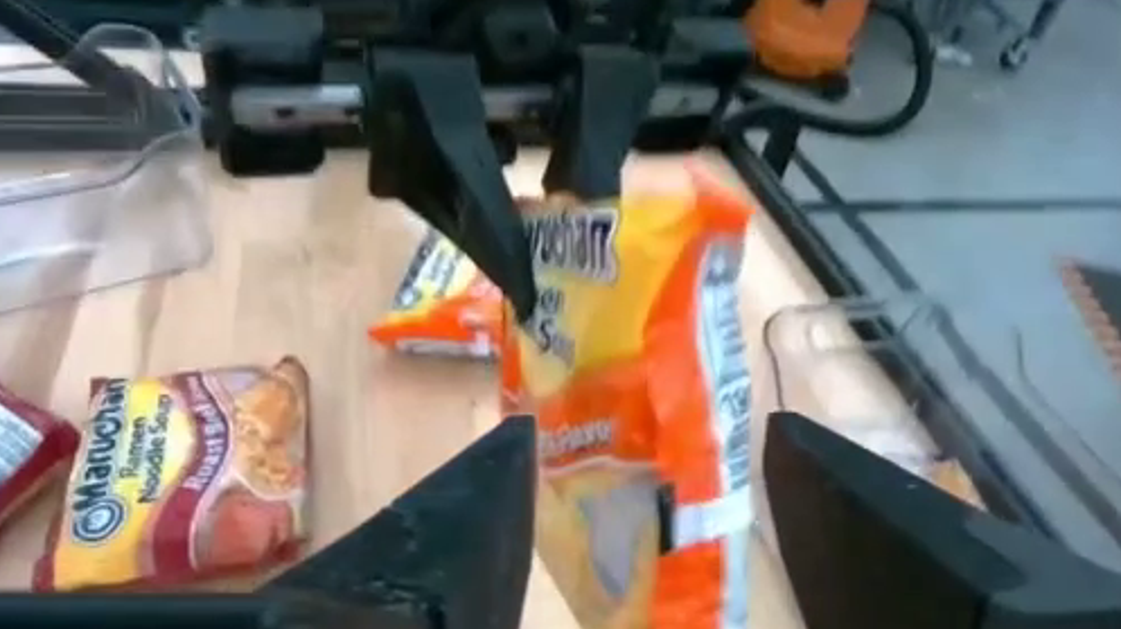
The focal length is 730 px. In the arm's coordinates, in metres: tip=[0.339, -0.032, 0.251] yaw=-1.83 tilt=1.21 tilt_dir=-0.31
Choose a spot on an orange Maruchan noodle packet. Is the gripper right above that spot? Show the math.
Orange Maruchan noodle packet: at (623, 361)
Going straight down, the gripper lands: below the image
Offset right in the image ≈ 0.000 m
Offset up in the image ≈ 0.033 m
Image right, in the arm's axes = (cos(yaw), sin(yaw)) = (cos(-1.83), sin(-1.83)) = (-0.256, -0.967)
Image up, in the arm's axes = (-sin(yaw), cos(yaw)) = (0.967, -0.256)
Move = offset right × image right + offset up × image up = 0.000 × (-0.256, -0.967) + 0.033 × (0.967, -0.256) = (0.032, -0.008) m
Target = tip + move = (0.339, -0.032) + (0.032, -0.008) = (0.371, -0.040) m
Distance to move = √(0.032² + (-0.008)²) = 0.033 m
Lined up (within 0.02 m)? 0.033 ≥ 0.02, so no
